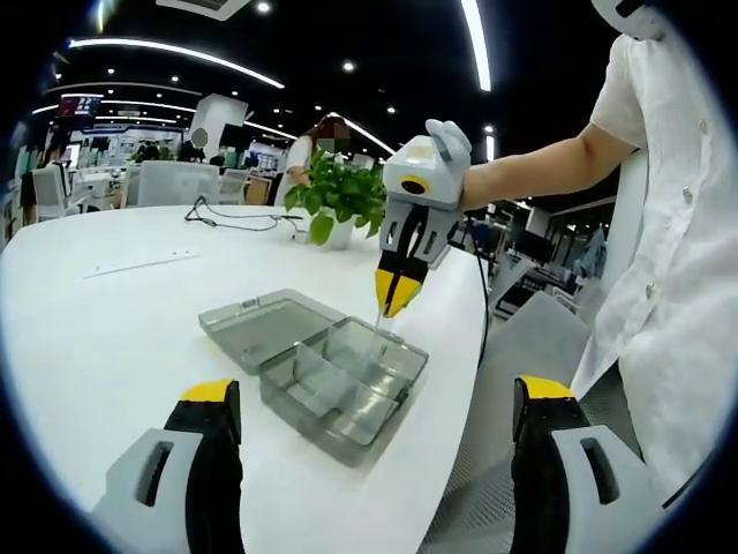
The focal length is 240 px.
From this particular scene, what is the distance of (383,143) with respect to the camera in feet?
16.56

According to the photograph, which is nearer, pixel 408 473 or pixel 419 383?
pixel 408 473

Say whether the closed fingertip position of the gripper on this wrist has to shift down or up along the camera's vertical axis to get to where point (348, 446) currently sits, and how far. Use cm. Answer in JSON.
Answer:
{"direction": "down", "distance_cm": 6.7}

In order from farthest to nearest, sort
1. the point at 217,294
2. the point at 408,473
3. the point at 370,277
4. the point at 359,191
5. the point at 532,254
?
the point at 532,254 → the point at 359,191 → the point at 370,277 → the point at 217,294 → the point at 408,473

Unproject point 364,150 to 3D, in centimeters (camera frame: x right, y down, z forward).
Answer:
(-22.9, -292.2, 517.4)

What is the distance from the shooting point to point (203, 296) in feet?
1.03

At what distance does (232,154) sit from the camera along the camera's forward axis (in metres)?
2.98

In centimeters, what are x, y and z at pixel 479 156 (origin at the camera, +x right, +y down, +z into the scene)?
(224.5, -255.9, 444.3)

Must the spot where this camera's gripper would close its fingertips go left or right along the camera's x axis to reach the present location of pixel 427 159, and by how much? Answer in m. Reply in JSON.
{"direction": "right", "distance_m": 0.042}

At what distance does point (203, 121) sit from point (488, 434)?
6.06 m

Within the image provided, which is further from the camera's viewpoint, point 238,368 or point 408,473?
point 238,368

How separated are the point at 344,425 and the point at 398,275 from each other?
16.4cm

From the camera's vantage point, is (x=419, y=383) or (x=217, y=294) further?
(x=217, y=294)

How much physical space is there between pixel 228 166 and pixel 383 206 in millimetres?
3568

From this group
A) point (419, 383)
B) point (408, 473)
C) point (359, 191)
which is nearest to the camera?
point (408, 473)

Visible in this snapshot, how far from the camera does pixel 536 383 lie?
86 millimetres

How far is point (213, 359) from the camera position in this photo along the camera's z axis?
21.7 cm

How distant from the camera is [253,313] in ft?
0.95

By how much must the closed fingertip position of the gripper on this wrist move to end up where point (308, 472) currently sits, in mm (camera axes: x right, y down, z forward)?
(-57, 100, 27)

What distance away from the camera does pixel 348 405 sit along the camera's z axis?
224mm

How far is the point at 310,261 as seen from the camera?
604 mm

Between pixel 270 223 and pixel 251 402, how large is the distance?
2.655 ft

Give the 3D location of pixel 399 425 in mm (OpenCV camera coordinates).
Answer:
(26, 156, 218)

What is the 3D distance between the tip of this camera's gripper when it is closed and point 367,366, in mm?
191

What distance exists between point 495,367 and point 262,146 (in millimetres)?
6212

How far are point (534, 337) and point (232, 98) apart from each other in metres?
6.31

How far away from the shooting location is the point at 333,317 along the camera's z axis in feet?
1.08
